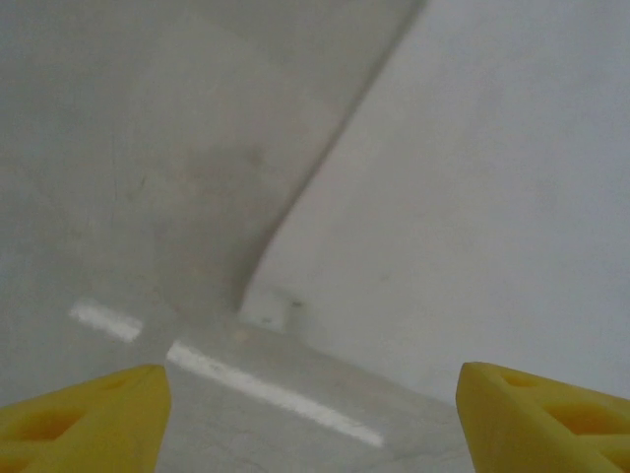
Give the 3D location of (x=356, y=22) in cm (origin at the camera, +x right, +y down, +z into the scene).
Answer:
(2.0, -9.3, 16.5)

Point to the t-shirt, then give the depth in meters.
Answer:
(472, 197), 0.190 meters

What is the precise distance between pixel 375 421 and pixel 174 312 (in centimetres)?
11.6

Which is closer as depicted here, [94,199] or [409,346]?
[94,199]

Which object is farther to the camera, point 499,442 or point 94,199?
point 94,199

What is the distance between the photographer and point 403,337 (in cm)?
19.4

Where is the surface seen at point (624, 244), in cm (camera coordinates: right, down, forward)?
(17.6, 0.4, 21.3)

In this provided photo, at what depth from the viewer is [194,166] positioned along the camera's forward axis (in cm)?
16.1

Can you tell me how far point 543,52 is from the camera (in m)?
0.186

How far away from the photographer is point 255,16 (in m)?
0.157

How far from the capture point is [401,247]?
0.186 metres

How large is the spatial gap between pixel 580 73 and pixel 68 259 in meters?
0.254

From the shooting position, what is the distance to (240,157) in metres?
0.164

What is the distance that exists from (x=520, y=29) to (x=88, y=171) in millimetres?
204

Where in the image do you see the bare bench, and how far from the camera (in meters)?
[148,148], 0.156 meters

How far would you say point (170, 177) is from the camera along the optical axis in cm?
16.0

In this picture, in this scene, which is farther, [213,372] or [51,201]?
[213,372]

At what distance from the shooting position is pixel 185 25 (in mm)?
152
